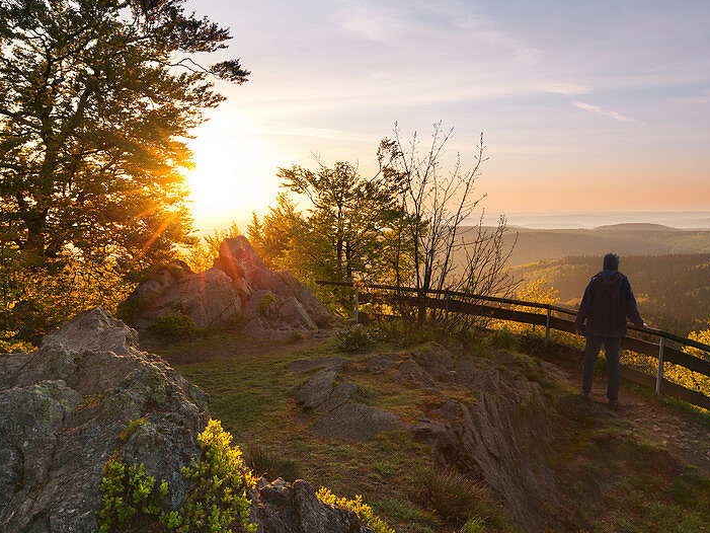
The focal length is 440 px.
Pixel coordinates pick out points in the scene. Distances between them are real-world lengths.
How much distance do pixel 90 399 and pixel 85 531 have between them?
4.33 ft

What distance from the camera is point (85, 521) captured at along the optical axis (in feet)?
8.09

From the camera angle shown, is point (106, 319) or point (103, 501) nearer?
point (103, 501)

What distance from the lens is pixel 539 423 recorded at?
28.1 feet

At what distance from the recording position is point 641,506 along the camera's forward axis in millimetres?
7098

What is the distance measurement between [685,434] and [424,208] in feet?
22.6

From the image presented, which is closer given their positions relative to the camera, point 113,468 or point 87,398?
point 113,468

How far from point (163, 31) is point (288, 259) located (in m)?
16.2

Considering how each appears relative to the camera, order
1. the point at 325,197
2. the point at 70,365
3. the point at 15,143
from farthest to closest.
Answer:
the point at 325,197, the point at 15,143, the point at 70,365

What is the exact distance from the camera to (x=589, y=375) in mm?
9695

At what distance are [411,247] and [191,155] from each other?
10992 mm

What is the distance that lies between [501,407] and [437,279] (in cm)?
477

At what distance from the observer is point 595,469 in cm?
773

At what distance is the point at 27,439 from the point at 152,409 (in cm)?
83

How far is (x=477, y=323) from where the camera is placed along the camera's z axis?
12.3 meters

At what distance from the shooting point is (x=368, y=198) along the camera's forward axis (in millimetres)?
28819

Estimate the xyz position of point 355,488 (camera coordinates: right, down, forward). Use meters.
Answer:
(-0.02, 2.75, 5.43)

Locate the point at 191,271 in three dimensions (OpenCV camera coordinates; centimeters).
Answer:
(-754, 22, 1976)

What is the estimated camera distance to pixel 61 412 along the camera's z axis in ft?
10.6

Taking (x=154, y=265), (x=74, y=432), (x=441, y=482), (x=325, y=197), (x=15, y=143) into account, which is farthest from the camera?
(x=325, y=197)

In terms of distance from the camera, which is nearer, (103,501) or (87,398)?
(103,501)

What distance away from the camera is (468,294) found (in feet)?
37.3

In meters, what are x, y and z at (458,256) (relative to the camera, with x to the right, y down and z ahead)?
(3.36, -0.31, 14.94)
